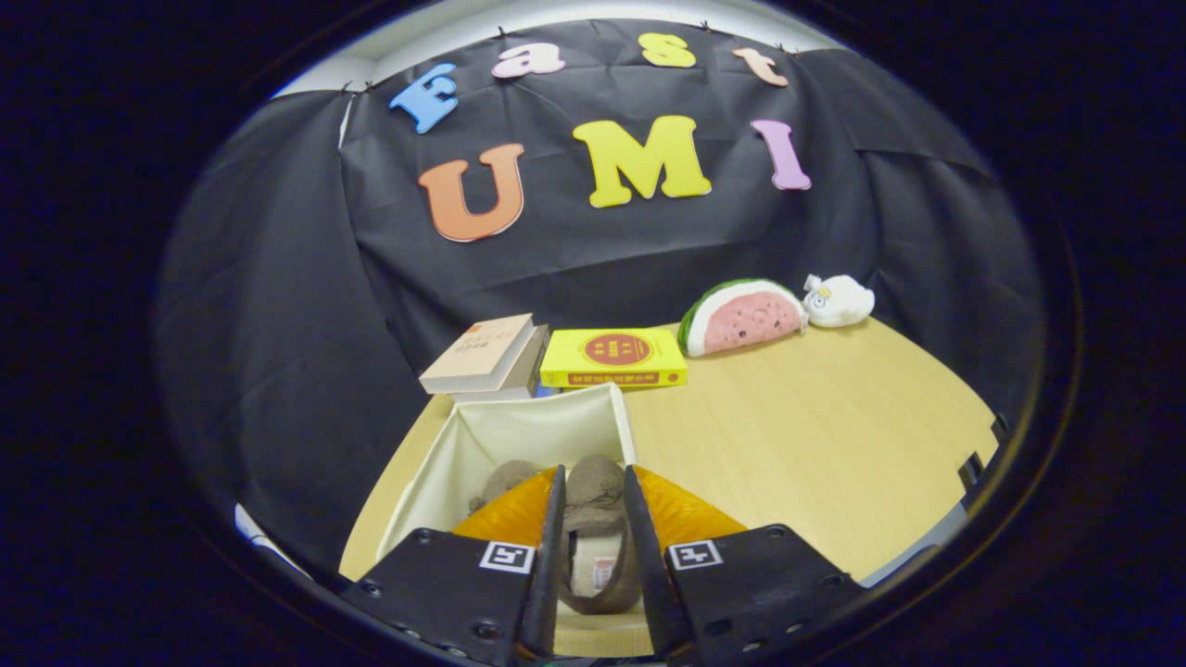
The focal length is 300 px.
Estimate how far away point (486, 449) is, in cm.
32.6
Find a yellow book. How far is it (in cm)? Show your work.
Position in the image: (613, 358)
Opposite edges: (544, 358), (683, 358)
Apparent size = 683 - 544 = 139 px
Physical size: about 25.2 cm
Depth = focal length * physical size / apparent size = 300 * 25.2 / 139 = 54.4 cm
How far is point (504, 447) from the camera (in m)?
0.32
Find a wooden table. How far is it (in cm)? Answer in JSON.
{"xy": [834, 445], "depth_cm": 28.2}
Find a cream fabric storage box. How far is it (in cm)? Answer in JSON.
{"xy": [519, 432], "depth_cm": 31.0}
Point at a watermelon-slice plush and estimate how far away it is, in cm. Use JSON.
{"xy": [742, 317], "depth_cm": 54.8}
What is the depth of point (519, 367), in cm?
51.4
